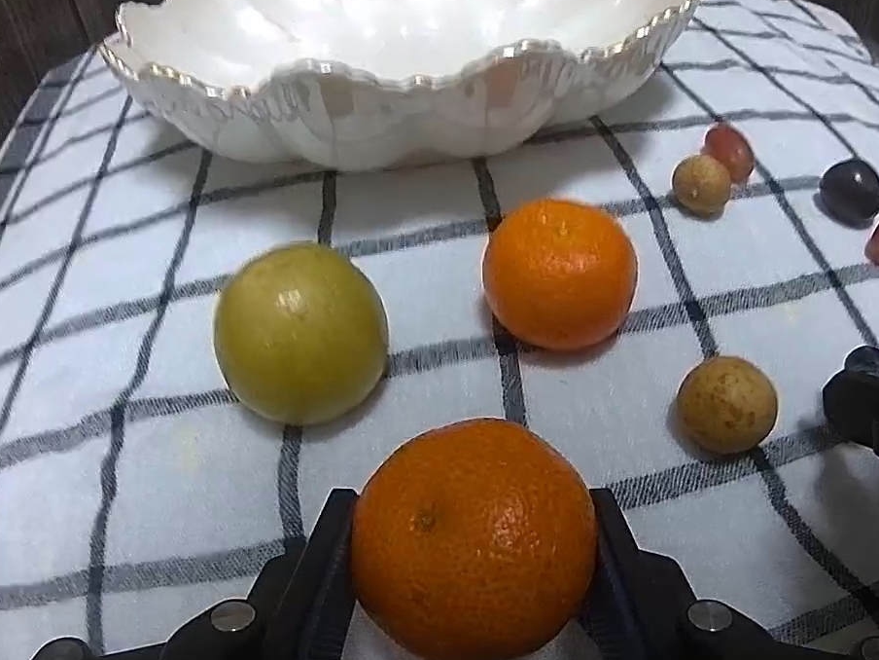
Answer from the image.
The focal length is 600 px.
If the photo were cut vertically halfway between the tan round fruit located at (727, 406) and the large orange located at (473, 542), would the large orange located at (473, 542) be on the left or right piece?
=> left
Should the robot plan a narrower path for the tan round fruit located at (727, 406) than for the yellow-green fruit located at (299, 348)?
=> yes
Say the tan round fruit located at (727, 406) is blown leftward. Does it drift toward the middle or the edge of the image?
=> the middle
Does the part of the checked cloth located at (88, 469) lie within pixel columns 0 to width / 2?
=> yes
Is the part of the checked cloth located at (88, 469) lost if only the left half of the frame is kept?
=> no
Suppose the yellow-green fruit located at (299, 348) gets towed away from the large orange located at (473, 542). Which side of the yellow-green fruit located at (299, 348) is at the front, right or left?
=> left
